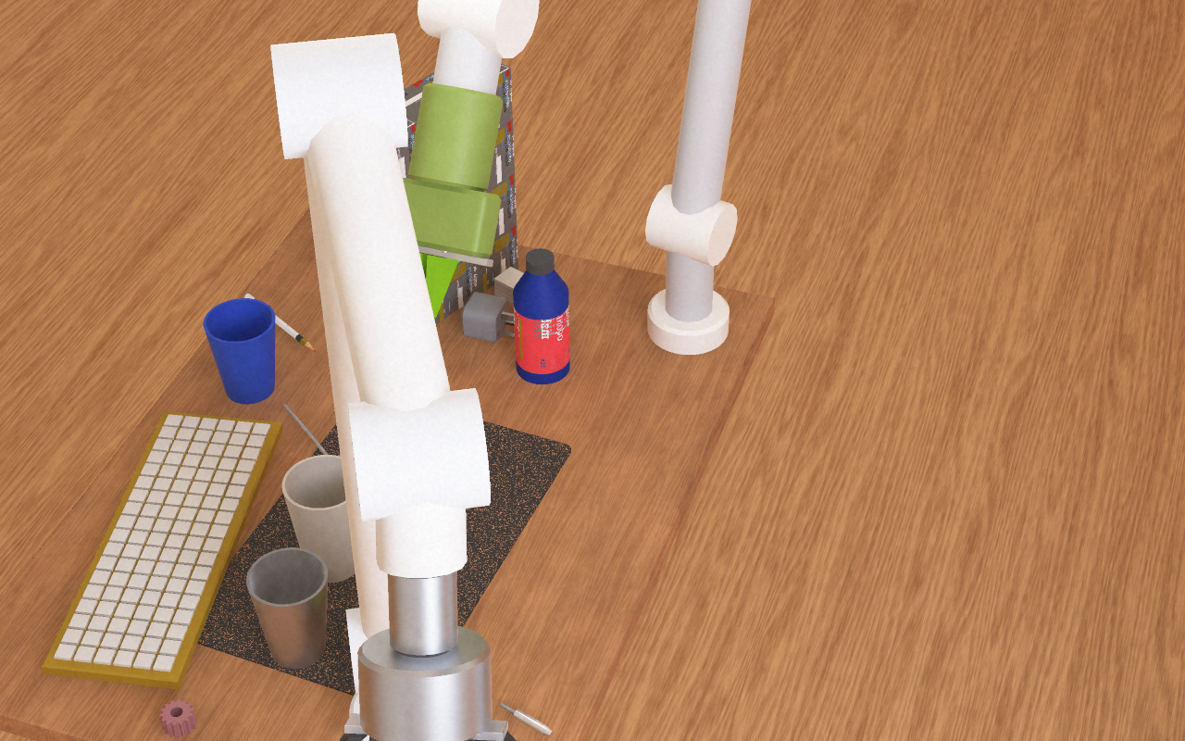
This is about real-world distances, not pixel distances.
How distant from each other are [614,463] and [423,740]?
0.83 m

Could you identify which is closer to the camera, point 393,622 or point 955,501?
point 393,622

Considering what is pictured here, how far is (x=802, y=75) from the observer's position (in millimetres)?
3933

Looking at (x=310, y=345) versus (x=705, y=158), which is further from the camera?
(x=310, y=345)

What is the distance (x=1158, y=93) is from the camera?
387.5 cm

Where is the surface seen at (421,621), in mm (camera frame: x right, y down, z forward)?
(-105, 155, 1186)

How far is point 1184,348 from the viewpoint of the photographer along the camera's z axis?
326.6 centimetres

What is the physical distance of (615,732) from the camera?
2649 mm

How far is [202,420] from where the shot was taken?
2.02m

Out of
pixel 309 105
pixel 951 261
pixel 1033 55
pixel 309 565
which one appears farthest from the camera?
pixel 1033 55

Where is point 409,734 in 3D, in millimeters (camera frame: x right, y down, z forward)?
(-112, 223, 1183)

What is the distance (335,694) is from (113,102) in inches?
93.73

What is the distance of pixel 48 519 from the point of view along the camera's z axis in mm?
2970

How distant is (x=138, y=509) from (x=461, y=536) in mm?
830

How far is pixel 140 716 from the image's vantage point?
1745 millimetres

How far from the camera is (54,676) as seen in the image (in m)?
1.78

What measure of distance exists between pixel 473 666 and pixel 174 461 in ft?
2.85
